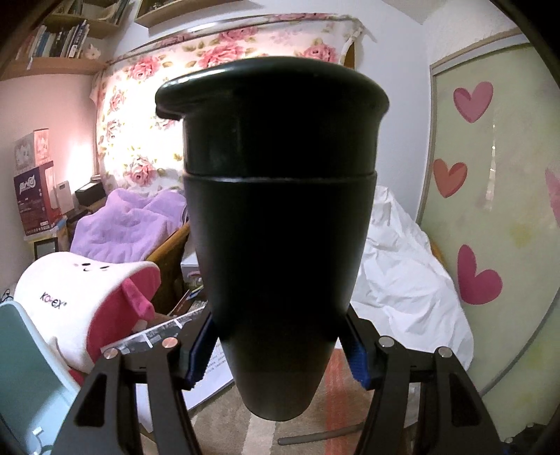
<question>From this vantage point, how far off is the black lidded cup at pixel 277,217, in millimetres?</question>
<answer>about 51 mm</answer>
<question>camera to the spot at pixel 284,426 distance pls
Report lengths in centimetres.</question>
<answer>about 21 cm</answer>
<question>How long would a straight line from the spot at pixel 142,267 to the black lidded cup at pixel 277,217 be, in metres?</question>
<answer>about 0.41 m</answer>
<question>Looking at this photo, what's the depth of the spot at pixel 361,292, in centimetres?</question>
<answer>about 54 cm</answer>
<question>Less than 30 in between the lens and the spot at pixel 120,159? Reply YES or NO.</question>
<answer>NO</answer>
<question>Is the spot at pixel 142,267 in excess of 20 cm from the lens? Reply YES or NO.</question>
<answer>YES</answer>
